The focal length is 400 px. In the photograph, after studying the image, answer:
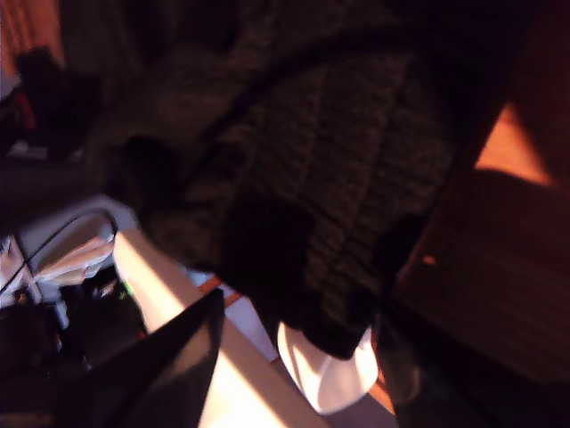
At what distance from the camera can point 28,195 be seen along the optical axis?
6.89 inches

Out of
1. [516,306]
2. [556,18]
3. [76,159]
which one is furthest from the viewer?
[76,159]

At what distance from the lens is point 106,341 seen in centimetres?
39.1

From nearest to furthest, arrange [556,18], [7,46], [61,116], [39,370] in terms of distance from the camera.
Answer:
[556,18] < [61,116] < [39,370] < [7,46]

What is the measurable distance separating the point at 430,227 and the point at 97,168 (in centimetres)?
13.7

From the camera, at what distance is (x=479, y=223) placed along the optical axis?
100 mm

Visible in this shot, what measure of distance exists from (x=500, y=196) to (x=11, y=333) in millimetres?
396

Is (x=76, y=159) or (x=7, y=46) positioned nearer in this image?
(x=76, y=159)

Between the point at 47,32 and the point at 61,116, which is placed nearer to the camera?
the point at 61,116

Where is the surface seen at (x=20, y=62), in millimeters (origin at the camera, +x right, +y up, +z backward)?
(-154, 86, -231)

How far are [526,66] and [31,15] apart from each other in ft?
1.753

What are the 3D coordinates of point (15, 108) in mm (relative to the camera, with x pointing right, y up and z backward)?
(-160, 62, -237)

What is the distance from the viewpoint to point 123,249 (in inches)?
15.94

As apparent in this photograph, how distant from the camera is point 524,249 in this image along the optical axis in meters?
0.093

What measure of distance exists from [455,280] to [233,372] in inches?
7.62

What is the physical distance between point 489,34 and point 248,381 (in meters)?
0.234

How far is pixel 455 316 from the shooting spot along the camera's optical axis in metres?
0.117

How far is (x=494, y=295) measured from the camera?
0.103 m

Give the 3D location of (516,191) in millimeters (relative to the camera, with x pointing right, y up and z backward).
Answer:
(50, 5, -89)

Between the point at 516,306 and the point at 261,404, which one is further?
the point at 261,404

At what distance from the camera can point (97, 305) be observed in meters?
0.398

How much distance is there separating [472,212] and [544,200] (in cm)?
1.7

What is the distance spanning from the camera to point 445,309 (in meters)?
0.119
